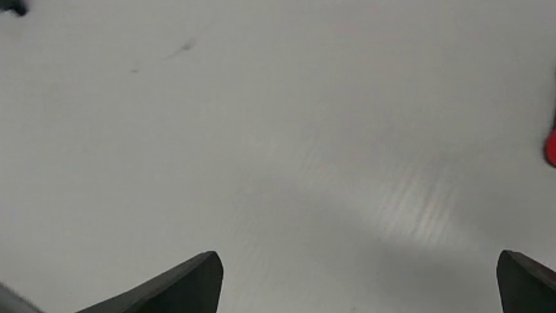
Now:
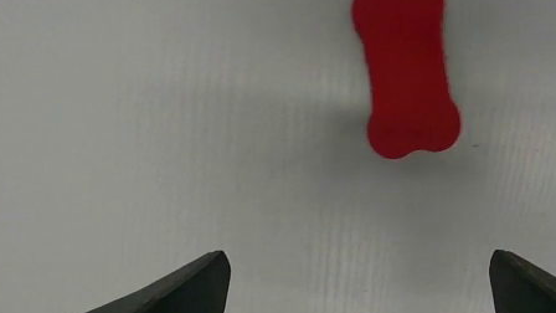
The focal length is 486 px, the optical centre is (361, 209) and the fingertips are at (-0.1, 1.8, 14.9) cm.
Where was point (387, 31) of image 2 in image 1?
out of view
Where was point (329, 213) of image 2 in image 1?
[488, 196]
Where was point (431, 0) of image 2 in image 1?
out of view
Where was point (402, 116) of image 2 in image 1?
out of view
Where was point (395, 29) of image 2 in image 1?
out of view
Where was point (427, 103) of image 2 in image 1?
out of view
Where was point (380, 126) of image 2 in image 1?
[554, 143]
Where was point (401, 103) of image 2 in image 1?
out of view
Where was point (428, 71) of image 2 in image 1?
out of view
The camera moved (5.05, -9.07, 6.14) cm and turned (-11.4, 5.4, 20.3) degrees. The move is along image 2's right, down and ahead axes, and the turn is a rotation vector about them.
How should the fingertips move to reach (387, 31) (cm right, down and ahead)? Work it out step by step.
In image 1: out of view, so can't triangulate
Depth ≈ 20.9 cm
Right of the camera = (x - centre x) · depth / focal length = (387 - 361) · 20.9 / 486 = 1.1 cm
Down from the camera = (y - centre y) · depth / focal length = (31 - 209) · 20.9 / 486 = -7.7 cm
Offset = (right, down, depth) - fingertips = (1.1, -7.7, 20.9) - (-0.1, 1.8, 14.9) = (1.2, -9.5, 6.0) cm
Would closing now pinch that exact spot? no
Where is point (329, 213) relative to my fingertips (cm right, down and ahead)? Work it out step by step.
In image 1: (488, 196)
Lens distortion: small
With the camera's turn undone = (488, 196) rotated by (11.4, -5.4, -20.3) degrees = (415, 64)
Shift in y = 64 - 213 = -149 px
Pixels from centre = 64 - 209 = -145 px
Depth = (focal length · move down - pixels from centre · move ahead) / shift = (486 · (-9.07) - (-145) · 6.14) / (-149) = (-4408.02 - (-890.3)) / (-149) = -3517.72 / (-149) = 23.6 cm
Right of the camera = (x - centre x) · depth / focal length = (329 - 361) · 23.6 / 486 = -1.6 cm
Down from the camera = (y - centre y) · depth / focal length = (213 - 209) · 23.6 / 486 = 0.2 cm
Offset = (right, down, depth) - fingertips = (-1.6, 0.2, 23.6) - (-0.1, 1.8, 14.9) = (-1.5, -1.6, 8.7) cm
Would closing now pinch that exact spot? no
